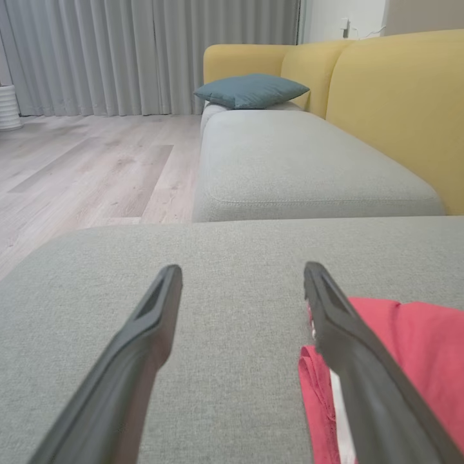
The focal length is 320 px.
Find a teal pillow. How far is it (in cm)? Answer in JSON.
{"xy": [254, 91], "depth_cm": 162.7}
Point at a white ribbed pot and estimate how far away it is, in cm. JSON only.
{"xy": [2, 94], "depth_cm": 266.4}
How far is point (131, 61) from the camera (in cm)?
329.8
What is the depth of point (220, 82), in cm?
175.9
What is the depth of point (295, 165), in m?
0.760
